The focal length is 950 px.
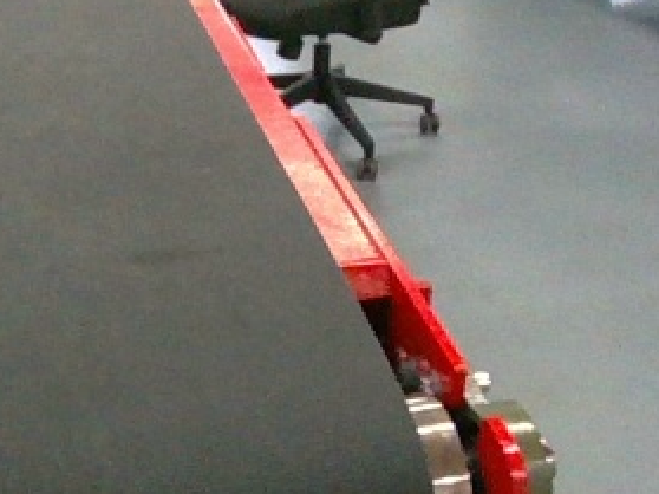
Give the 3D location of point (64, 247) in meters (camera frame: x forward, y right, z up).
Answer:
(0.563, -0.160, 0.000)

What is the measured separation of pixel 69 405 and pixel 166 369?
51 millimetres

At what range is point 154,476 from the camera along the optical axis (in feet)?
1.325

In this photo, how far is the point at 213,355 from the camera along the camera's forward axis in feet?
1.570

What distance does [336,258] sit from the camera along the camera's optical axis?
0.564 metres

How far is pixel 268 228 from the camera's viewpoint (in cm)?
59.3

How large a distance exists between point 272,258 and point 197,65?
350 millimetres

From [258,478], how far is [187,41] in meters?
0.586

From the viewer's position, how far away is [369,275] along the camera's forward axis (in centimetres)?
56.0

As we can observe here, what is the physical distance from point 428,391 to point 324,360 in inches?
2.43

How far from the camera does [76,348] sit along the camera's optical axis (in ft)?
1.561

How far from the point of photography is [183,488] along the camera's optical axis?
0.401 metres

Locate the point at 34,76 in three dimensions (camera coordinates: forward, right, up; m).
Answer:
(0.814, -0.258, 0.148)

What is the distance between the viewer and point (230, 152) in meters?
0.691

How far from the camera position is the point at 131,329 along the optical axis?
1.617 feet

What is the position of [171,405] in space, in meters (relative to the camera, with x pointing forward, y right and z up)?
(0.444, -0.075, -0.075)
